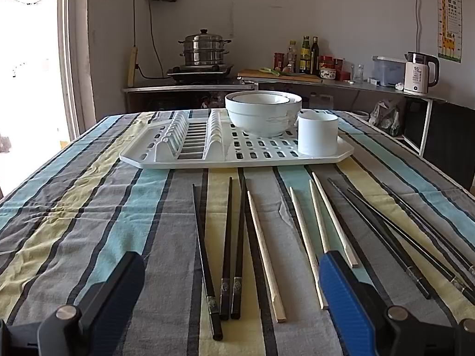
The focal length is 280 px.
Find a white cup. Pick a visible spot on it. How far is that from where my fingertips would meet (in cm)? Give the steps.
Where the fingertips would meet: at (229, 253), depth ≈ 13.1 cm
White cup: at (317, 133), depth ≈ 40.5 cm
Ahead = object depth - fingertip depth = 40.5 - 13.1 = 27.4 cm
Right of the fingertips ≈ 13.0 cm
Down from the fingertips ≈ -10.3 cm
Straight-line distance = √(ahead² + right² + down²) = √(27.4² + 13.0² + (-10.3)²) = 32.0 cm
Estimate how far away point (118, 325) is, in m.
0.076
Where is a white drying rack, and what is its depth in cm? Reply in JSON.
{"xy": [234, 158], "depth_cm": 42.3}
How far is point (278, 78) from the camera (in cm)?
130.2
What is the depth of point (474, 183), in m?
1.490
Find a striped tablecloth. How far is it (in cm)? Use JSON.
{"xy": [72, 231], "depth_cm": 26.1}
